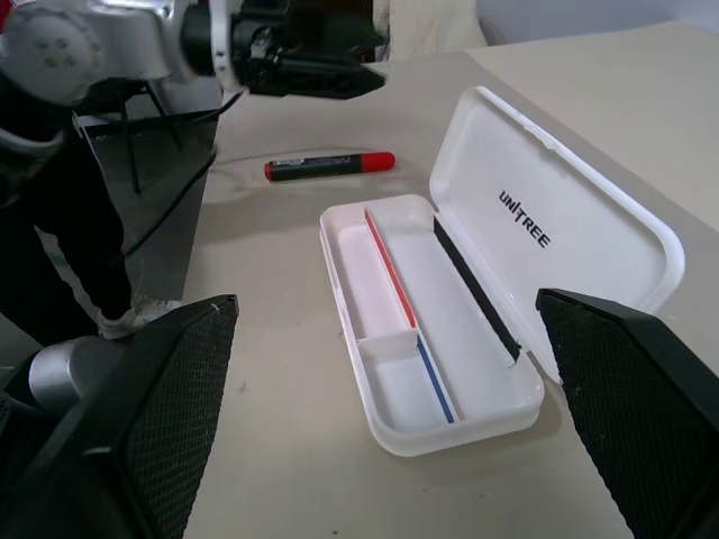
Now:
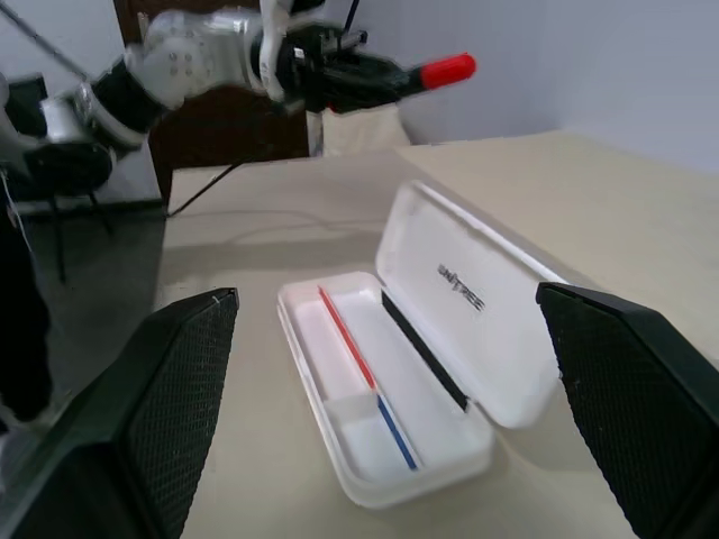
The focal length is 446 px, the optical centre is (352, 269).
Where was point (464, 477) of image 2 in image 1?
[506, 434]
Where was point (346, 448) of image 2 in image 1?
[380, 390]
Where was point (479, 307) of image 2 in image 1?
[543, 243]
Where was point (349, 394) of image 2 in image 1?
[388, 332]
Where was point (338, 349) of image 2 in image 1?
[381, 281]
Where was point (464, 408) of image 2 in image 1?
[516, 358]
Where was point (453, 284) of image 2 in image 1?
[516, 215]
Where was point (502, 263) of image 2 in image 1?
[578, 194]
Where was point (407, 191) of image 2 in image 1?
[469, 100]
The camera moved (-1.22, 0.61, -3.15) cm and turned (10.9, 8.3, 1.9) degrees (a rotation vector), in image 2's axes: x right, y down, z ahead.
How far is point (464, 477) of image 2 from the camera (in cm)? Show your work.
Match in image 1: (506, 434)
Lens distortion: small
With the camera's turn undone = (506, 434) rotated by (-10.9, -8.3, -1.9) degrees = (454, 525)
Disparity in y = 525 - 477 = 48 px
Pixels from centre = 525 - 269 = 256 px
Depth = (focal length * move down - pixels from centre * move ahead) / disparity = (446 * 0.61 - 256 * (-3.15)) / 48 = (272.06 - (-806.4)) / 48 = 1078.46 / 48 = 22.5 cm
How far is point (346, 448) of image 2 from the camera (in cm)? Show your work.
Match in image 1: (380, 390)
Lens distortion: small
With the camera's turn undone = (380, 390) rotated by (-10.9, -8.3, -1.9) degrees = (321, 488)
Disparity in y = 488 - 448 = 40 px
Pixels from centre = 488 - 269 = 219 px
Depth = (focal length * move down - pixels from centre * move ahead) / disparity = (446 * 0.61 - 219 * (-3.15)) / 40 = (272.06 - (-689.85)) / 40 = 961.91 / 40 = 24.0 cm
